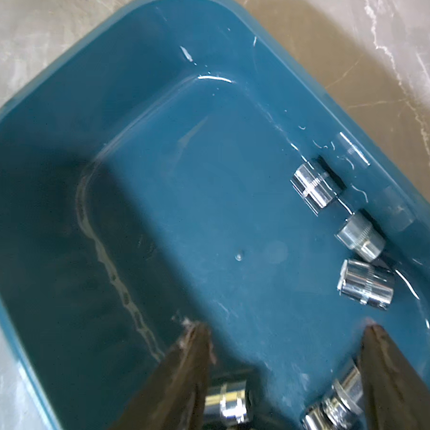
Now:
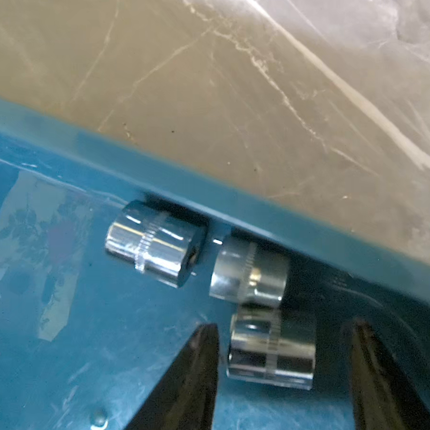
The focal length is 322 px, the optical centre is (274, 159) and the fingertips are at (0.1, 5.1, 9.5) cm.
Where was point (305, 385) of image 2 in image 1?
[383, 305]
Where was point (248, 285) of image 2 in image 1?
[360, 243]
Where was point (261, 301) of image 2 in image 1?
[363, 255]
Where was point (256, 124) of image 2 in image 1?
[406, 166]
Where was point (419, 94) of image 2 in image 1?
out of view
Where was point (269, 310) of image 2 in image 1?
[367, 263]
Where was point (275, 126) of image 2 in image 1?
[417, 174]
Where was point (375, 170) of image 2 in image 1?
out of view
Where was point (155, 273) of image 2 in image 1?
[310, 200]
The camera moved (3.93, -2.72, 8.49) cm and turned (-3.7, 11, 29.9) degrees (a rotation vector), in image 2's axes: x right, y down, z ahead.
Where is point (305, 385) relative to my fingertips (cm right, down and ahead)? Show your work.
Same point in image 1: (383, 305)
Lens distortion: small
Without the rotation = (383, 305) rotated by (3.7, -11, -29.9) degrees = (366, 221)
Parallax in y = 221 - 385 = -164 px
Pixels from centre = 221 - 159 = 62 px
Depth = (focal length · move down - pixels from centre · move ahead) / parallax = (322 · (-2.72) - 62 · 8.49) / (-164) = (-875.84 - 526.38) / (-164) = -1402.22 / (-164) = 8.6 cm
Right of the camera ≈ 0.8 cm
Down from the camera ≈ 5.6 cm
From the fingertips = (right, down, depth) - fingertips = (0.8, 5.6, 8.6) - (0.1, 5.1, 9.5) = (0.7, 0.5, -0.9) cm
Between the fingers? yes
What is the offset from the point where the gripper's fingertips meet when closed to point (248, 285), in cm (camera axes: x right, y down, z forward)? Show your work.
Same point in image 1: (360, 243)
Lens distortion: small
Without the rotation = (360, 243) rotated by (3.7, -11, -29.9) degrees = (322, 183)
Parallax in y = 183 - 285 = -102 px
Pixels from centre = 183 - 159 = 24 px
Depth = (focal length · move down - pixels from centre · move ahead) / parallax = (322 · (-2.72) - 24 · 8.49) / (-102) = (-875.84 - 203.76) / (-102) = -1079.6 / (-102) = 10.6 cm
Right of the camera ≈ -0.9 cm
Down from the camera ≈ 3.9 cm
From the fingertips = (right, down, depth) - fingertips = (-0.9, 3.9, 10.6) - (0.1, 5.1, 9.5) = (-1.0, -1.2, 1.1) cm
Between the fingers? maybe
